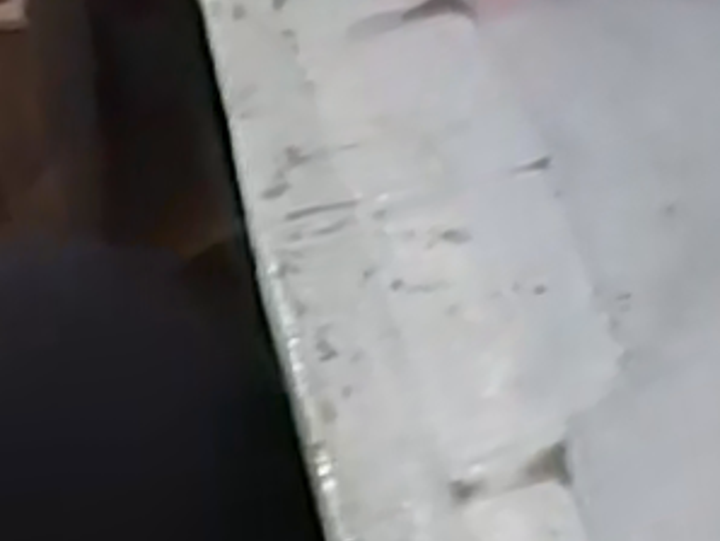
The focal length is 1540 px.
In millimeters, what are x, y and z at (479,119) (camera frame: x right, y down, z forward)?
(29, -37, 376)

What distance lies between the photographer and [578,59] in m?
0.391

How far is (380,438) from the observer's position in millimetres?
324

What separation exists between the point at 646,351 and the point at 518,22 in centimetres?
10.5

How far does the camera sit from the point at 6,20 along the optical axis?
553 millimetres

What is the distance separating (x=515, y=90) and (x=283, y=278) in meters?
0.078

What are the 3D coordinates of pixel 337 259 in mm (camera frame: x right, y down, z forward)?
(-5, -2, 354)

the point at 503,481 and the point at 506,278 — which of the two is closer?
the point at 503,481

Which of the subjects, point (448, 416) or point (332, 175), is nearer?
point (448, 416)

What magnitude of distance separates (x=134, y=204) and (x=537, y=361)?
420 millimetres

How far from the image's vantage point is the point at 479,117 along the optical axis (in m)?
0.377

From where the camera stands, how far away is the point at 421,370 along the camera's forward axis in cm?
33.3

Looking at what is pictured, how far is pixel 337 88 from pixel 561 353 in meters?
0.097

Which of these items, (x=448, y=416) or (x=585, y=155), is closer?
(x=448, y=416)

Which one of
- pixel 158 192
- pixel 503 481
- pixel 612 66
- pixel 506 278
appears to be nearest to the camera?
pixel 503 481

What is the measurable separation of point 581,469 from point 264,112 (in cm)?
12.8

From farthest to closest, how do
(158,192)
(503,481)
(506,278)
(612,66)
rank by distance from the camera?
(158,192)
(612,66)
(506,278)
(503,481)

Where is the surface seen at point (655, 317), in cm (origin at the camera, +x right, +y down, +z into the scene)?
(6.6, 1.0, 34.2)

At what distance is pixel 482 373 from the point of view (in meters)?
0.330

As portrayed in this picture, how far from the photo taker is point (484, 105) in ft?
1.244

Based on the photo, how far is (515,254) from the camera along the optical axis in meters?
0.352

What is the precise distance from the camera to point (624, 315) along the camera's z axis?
0.344 metres

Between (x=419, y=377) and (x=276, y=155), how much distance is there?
7.5cm
